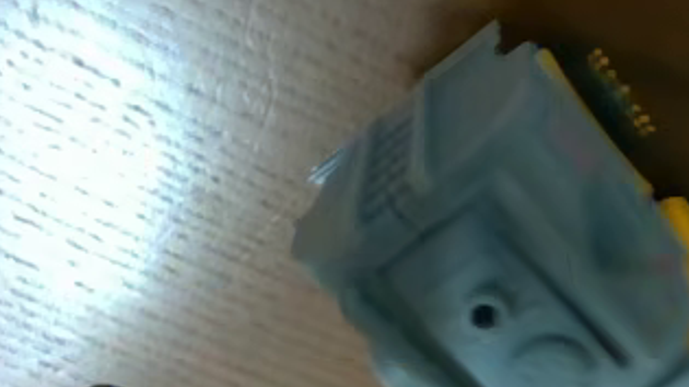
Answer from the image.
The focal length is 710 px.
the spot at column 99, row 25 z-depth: 16.1 centimetres
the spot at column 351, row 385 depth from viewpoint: 20.2 centimetres
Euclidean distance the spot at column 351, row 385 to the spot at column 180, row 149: 8.2 centimetres
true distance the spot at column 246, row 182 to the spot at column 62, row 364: 8.1 centimetres
